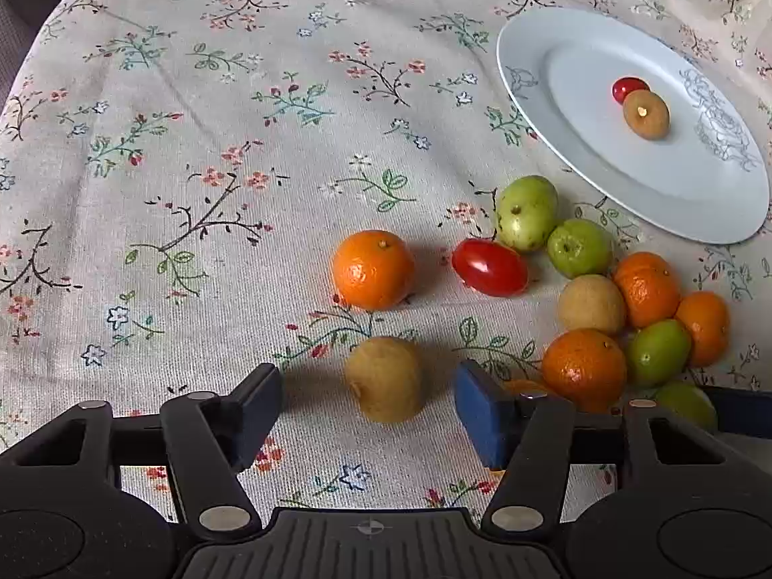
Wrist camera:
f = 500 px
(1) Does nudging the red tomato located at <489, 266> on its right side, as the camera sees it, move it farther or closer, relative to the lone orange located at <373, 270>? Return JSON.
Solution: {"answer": "closer"}
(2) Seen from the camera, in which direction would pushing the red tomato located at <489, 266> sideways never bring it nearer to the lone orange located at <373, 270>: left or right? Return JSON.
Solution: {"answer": "right"}
